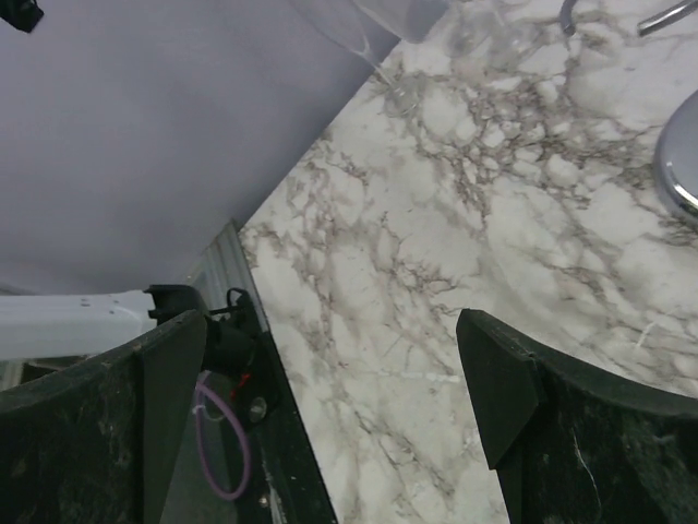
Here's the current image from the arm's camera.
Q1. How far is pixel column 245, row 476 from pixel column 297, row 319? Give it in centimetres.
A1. Around 18.9 centimetres, point to point.

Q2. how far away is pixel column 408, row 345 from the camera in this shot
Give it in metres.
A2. 0.420 metres.

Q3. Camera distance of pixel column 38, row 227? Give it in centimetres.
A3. Estimated at 65.7 centimetres.

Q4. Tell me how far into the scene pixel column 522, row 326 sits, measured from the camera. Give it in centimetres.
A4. 35.3 centimetres from the camera.

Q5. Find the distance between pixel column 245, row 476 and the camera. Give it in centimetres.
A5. Maybe 48.6 centimetres.

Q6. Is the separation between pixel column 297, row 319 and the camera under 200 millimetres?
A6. No.

